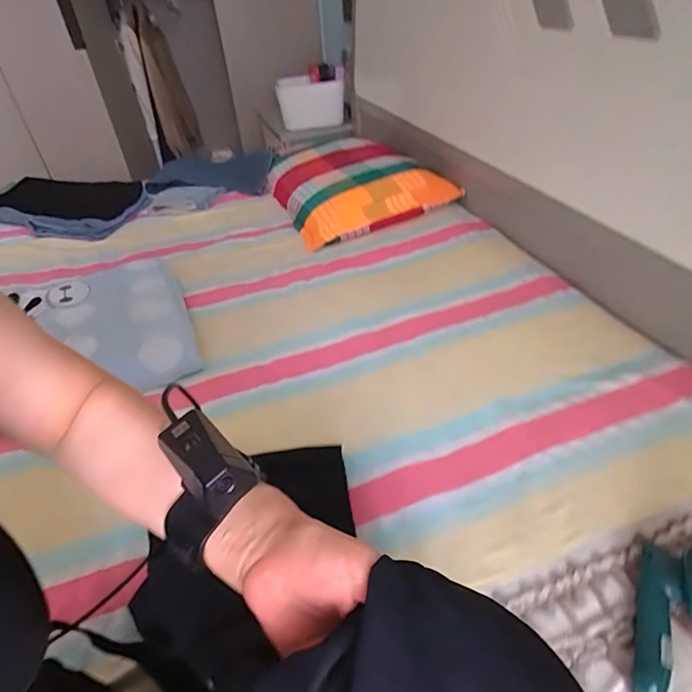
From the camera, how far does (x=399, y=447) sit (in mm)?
641

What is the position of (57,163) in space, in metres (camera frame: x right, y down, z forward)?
(-1.230, -0.777, 1.996)

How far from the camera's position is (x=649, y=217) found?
121.0 centimetres

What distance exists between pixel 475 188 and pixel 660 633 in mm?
930

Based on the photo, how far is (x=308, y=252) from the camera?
1.125m

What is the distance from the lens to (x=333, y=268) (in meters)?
1.039

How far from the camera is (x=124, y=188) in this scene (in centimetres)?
146.6

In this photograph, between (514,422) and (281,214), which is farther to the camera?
(281,214)

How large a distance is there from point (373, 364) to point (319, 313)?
14.07 inches

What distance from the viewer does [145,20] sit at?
6.630 feet

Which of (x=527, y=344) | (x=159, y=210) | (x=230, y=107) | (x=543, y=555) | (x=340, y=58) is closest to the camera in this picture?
(x=543, y=555)

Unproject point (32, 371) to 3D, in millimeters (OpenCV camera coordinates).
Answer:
(-197, 16, 293)

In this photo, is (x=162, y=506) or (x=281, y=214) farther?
(x=281, y=214)

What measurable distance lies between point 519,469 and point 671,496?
16.5cm

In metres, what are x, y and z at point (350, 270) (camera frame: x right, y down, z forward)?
(0.011, -0.166, 1.027)

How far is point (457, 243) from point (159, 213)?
889mm

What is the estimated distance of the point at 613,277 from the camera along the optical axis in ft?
2.665

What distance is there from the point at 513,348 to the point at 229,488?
0.589 meters

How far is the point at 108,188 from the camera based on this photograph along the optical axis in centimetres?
148.6

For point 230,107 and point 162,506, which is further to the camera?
point 230,107

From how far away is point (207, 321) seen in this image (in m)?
1.197

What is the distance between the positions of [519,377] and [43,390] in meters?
0.612

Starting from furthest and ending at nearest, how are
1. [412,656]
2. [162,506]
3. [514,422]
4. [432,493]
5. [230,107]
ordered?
[230,107] → [514,422] → [432,493] → [162,506] → [412,656]
